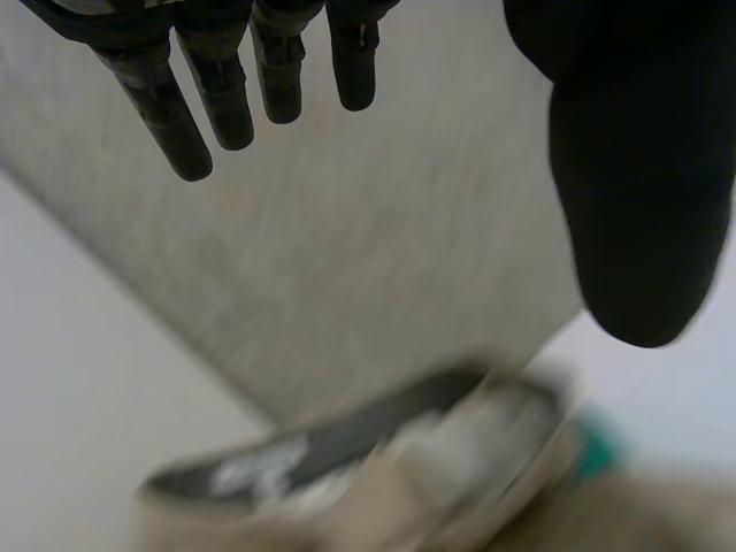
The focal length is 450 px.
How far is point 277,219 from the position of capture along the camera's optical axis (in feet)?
1.819

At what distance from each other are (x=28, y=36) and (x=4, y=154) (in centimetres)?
13.9

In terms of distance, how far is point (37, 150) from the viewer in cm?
53.3

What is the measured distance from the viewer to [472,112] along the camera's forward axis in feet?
1.784

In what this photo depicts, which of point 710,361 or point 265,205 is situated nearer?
point 710,361

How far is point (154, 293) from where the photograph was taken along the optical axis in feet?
1.845

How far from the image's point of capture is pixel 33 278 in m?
0.450

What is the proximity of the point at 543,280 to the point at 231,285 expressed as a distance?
1.293 feet

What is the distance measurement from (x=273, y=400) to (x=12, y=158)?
430 millimetres

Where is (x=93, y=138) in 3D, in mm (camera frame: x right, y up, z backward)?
(-329, 169, -534)

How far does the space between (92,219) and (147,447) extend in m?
0.299

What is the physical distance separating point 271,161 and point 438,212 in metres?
0.212

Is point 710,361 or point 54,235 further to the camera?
point 54,235

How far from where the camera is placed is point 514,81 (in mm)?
540

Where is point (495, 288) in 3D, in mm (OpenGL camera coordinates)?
(160, -10, -574)

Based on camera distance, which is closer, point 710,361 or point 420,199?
point 710,361

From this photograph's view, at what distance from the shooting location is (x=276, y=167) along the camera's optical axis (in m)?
0.546

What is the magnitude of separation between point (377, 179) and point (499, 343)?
26.1cm

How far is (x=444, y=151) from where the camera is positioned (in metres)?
0.549

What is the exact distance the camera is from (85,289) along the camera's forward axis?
1.640 feet

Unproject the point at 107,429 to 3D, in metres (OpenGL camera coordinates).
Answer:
(-0.228, -0.130, -0.390)
